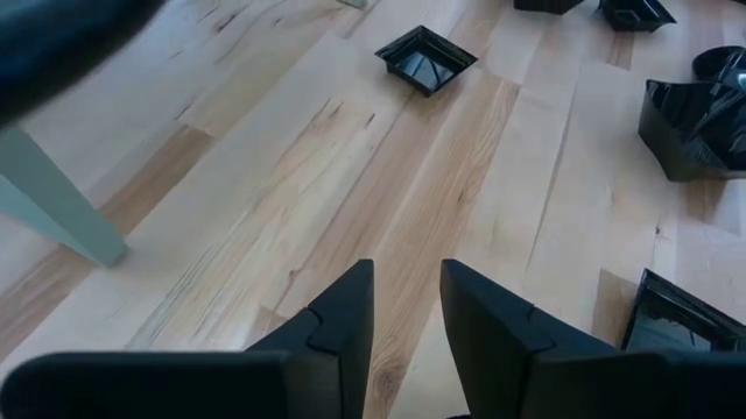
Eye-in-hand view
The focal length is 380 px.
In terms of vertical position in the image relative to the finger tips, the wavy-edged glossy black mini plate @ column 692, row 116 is further up.
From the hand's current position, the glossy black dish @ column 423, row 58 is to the right.
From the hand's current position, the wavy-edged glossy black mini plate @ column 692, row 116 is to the right.
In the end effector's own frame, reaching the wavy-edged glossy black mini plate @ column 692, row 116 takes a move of 22.9 centimeters right, 2.8 centimeters up and 19.4 centimeters forward.
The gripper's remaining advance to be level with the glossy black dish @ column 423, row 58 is 24.5 centimeters.
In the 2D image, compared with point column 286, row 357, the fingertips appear higher.
